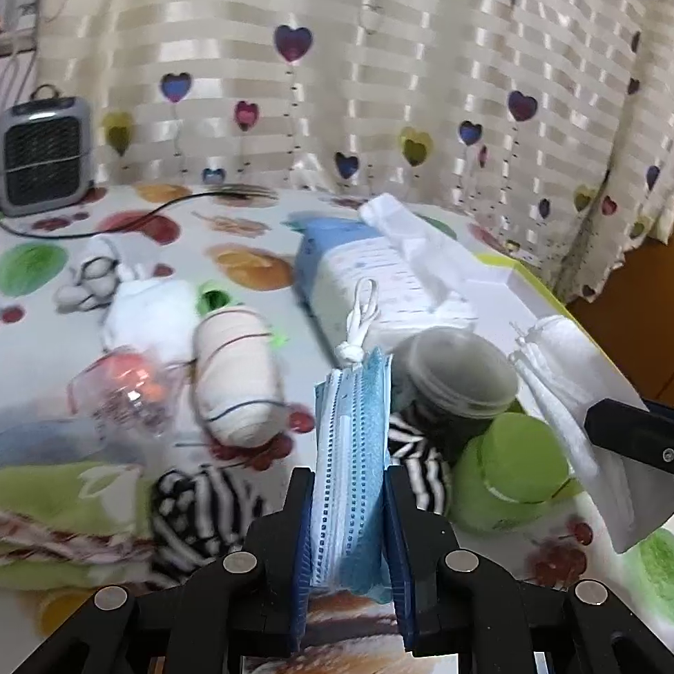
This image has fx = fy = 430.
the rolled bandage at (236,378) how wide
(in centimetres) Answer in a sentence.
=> The rolled bandage at (236,378) has a width of 5.0 centimetres.
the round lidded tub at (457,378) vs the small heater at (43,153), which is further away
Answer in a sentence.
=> Checking the round lidded tub at (457,378) against the small heater at (43,153), the farther from the camera turns out to be the small heater.
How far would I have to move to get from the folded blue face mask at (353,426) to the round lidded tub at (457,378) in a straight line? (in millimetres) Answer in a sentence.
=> A string stretched from the folded blue face mask at (353,426) to the round lidded tub at (457,378) would measure 125 millimetres.
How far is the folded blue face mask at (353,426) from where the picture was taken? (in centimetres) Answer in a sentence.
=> Looking through the camera, the folded blue face mask at (353,426) is about 12.5 centimetres away.
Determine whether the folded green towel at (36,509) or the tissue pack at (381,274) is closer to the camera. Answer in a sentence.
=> Between the folded green towel at (36,509) and the tissue pack at (381,274), the one closer to the camera is the folded green towel.
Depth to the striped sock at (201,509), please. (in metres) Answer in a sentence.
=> The striped sock at (201,509) is at a depth of 0.172 metres.
